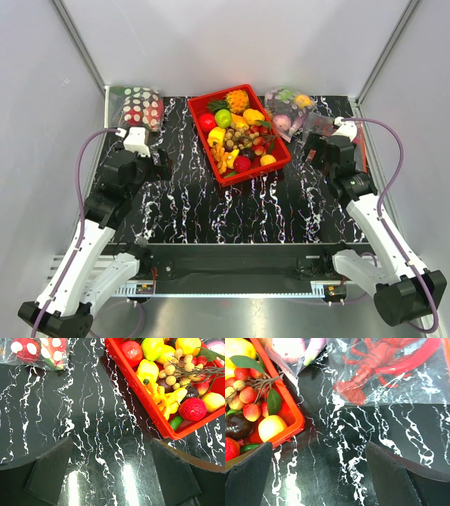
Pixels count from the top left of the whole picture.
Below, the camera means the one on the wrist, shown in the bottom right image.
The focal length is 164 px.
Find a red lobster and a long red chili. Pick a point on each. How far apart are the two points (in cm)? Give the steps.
Red lobster: pixel (372, 359), depth ≈ 37.4 cm
Long red chili: pixel (418, 359), depth ≈ 35.2 cm
Difference in the image plane ≈ 9.4 cm
Depth difference = 37.4 - 35.2 = 2.2 cm
Distance = √(difference in the image plane² + depth difference²) = √(9.4² + 2.2²) = 9.7 cm
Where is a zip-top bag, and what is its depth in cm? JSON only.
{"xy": [402, 377], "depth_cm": 36.0}
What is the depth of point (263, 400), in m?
0.368
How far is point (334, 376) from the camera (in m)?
0.393
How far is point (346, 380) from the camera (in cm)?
38.4
